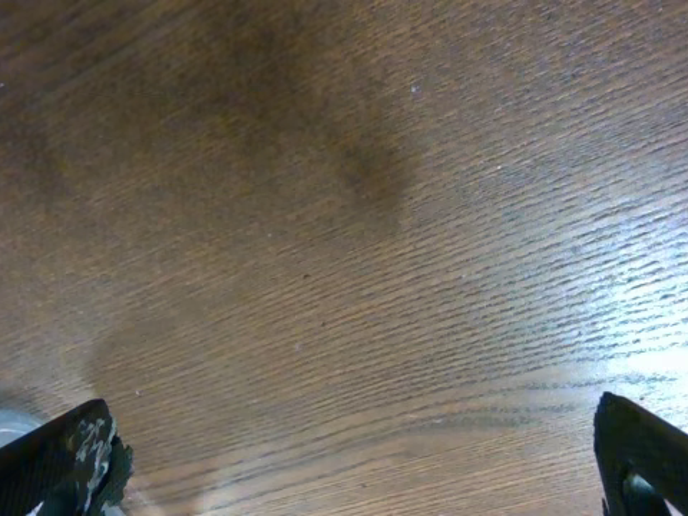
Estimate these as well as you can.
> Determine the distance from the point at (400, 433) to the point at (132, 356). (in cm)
10.5
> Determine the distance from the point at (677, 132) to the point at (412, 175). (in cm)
7.3
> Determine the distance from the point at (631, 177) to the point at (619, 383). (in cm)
7.3
